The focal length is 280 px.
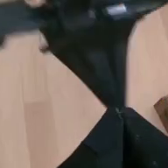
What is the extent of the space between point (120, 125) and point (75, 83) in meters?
0.413

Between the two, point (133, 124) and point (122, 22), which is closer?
point (133, 124)

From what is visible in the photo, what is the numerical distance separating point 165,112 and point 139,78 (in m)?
0.081

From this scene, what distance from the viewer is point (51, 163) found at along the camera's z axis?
0.458 metres

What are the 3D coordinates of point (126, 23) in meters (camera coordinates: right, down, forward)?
(0.033, -0.047, 0.218)

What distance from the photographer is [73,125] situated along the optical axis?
1.577 ft

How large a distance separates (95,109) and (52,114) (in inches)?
2.95

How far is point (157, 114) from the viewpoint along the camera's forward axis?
0.492 metres

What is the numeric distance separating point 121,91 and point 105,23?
55 mm

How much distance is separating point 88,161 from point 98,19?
152mm

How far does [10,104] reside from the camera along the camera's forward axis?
1.607ft

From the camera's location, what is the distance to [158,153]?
73 mm

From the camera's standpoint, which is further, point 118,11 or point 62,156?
point 62,156

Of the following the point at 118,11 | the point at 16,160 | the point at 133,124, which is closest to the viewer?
the point at 133,124

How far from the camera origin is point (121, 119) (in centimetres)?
9.9

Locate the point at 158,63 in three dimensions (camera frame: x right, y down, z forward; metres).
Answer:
(0.139, -0.038, 0.525)

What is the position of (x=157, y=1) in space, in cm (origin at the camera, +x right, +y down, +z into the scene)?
(6.3, -7.1, 24.0)

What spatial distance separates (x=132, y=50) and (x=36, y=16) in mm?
366

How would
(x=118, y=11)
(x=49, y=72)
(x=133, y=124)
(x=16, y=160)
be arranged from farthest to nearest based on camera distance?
(x=49, y=72)
(x=16, y=160)
(x=118, y=11)
(x=133, y=124)

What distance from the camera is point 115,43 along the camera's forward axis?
0.219 meters

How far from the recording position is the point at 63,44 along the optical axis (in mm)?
214

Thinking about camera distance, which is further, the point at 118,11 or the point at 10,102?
the point at 10,102

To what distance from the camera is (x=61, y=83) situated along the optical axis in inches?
19.90
